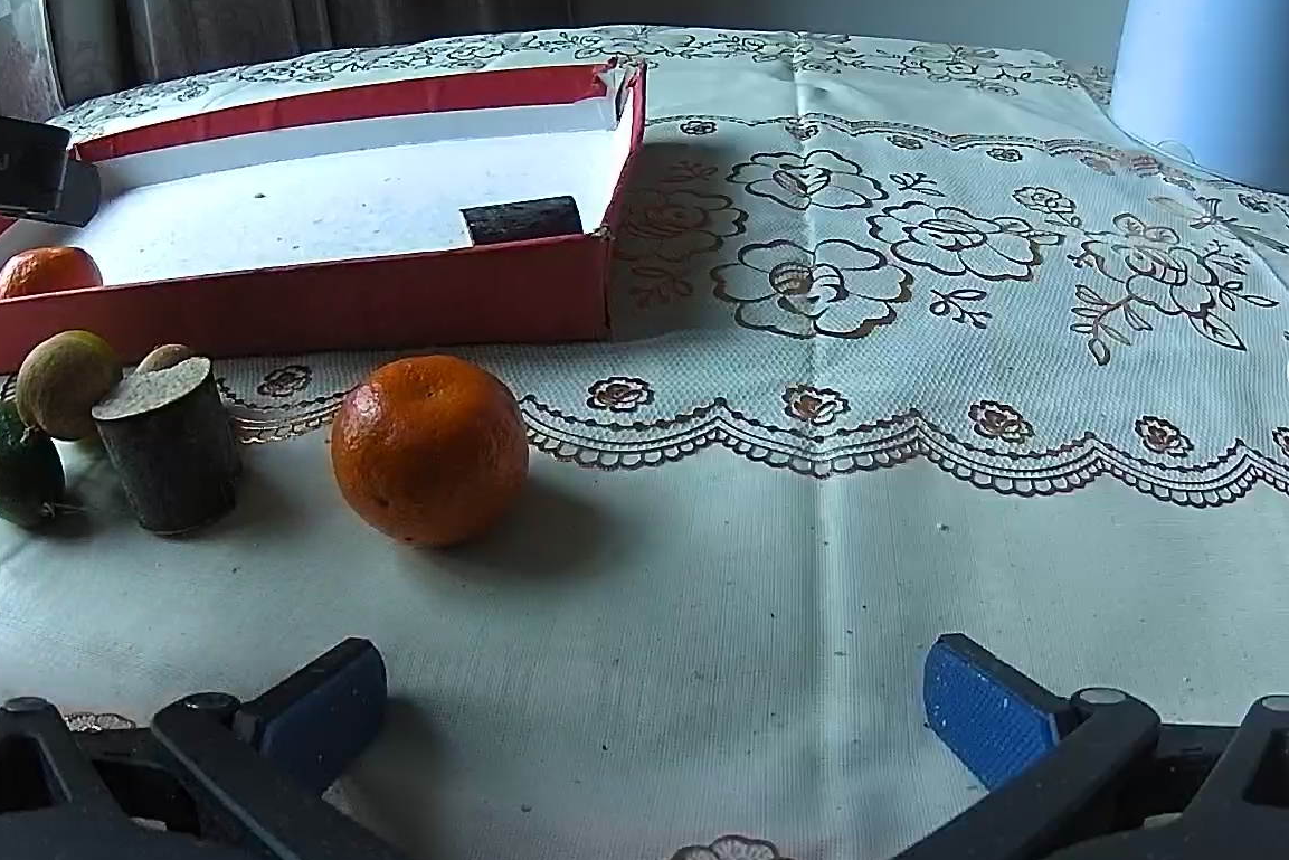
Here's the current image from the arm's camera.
which is nearer, the small orange near (430, 442) or the red box -> the small orange
Check whether the small orange near (430, 442) measures more than 7 centimeters from side to side. -> nope
The red box near (369, 164) and the blue kettle near (1232, 78): distance? -> approx. 46.5 centimeters
Camera-to-blue kettle range? -> approx. 35.4 centimeters
